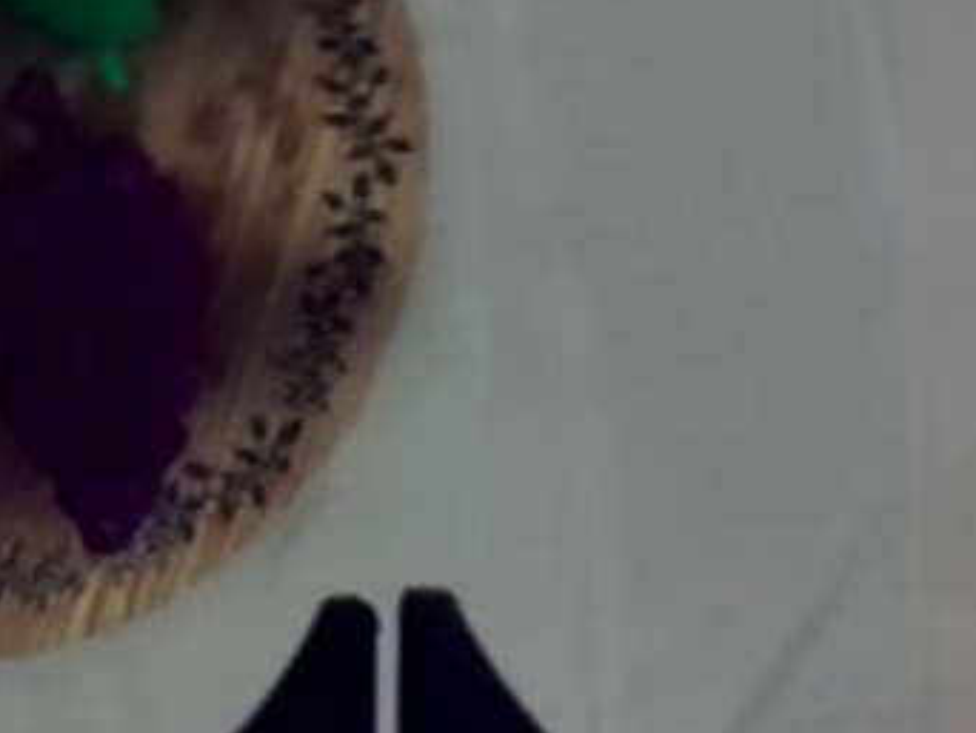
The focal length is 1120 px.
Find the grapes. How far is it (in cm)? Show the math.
Location: (98, 332)
Edge pixels: (43, 474), (128, 146)
Span in the image = sqrt((128 - 43)**2 + (474 - 146)**2) = 339 px
Physical span ~ 8.9 cm
Depth = focal length * physical span / span in the image = 1120 * 8.9 / 339 = 29.4 cm
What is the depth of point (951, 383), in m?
0.459
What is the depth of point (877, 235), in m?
0.441
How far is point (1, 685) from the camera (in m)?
0.310
